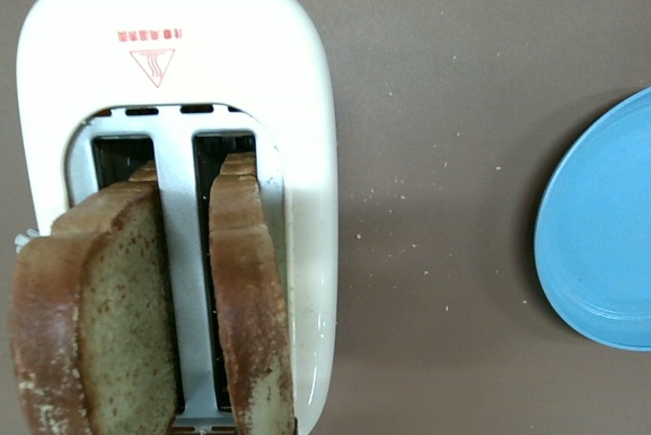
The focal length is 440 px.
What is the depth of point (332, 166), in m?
0.181
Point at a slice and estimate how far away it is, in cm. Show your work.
Location: (246, 277)
Edges: (218, 326), (286, 317)
Size in pixels = √((286 - 218)² + (326 - 317)²) = 69 px
Actual size ≈ 1.8 cm
Distance from the camera = focal length · actual size / size in pixels = 440 · 1.8 / 69 = 11.5 cm
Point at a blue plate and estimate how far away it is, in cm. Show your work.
Location: (595, 215)
Edges: (592, 125), (592, 338)
Size in pixels = 338 - 125 = 213 px
Actual size ≈ 16.1 cm
Distance from the camera = focal length · actual size / size in pixels = 440 · 16.1 / 213 = 33.3 cm
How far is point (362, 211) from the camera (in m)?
0.338
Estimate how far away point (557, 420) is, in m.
0.388
